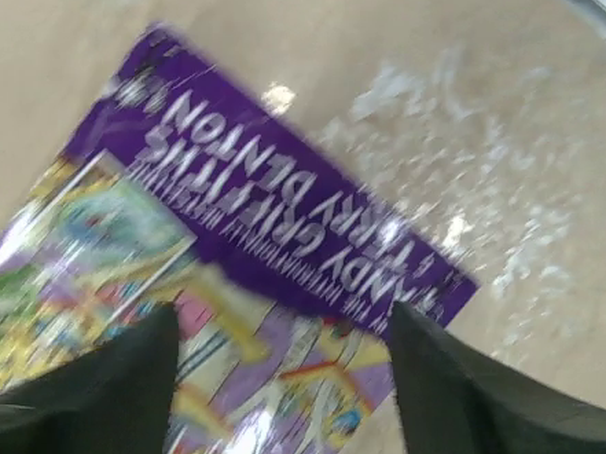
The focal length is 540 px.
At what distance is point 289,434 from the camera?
0.180m

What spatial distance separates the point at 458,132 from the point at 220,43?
0.087 m

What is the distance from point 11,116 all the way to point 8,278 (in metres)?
0.058

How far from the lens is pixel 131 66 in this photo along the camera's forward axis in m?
0.152

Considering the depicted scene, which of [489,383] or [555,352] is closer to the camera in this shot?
[489,383]

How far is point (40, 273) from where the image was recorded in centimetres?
16.6

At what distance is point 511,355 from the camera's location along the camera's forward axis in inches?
7.90

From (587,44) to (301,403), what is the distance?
15.7 centimetres

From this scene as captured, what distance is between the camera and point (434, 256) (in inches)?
6.99

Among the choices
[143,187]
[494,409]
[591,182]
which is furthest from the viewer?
[591,182]

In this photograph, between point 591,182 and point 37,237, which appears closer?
point 37,237

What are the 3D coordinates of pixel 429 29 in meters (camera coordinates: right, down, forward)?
(0.043, -0.067, 0.187)

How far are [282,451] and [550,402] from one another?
121 millimetres

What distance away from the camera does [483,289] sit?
0.197 m

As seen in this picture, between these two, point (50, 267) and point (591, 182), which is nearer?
point (50, 267)

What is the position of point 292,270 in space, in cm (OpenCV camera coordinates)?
(-0.4, 1.4, 17.0)

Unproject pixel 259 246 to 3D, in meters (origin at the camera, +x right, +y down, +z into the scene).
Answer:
(-0.014, 0.006, 0.168)

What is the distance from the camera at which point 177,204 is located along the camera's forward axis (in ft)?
0.533

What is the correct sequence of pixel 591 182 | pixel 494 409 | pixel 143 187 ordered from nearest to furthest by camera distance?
1. pixel 494 409
2. pixel 143 187
3. pixel 591 182

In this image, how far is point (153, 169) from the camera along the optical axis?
15.9cm

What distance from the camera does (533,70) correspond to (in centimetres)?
19.0

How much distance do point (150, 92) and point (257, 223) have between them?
0.049 meters

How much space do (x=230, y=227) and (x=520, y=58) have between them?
0.378ft
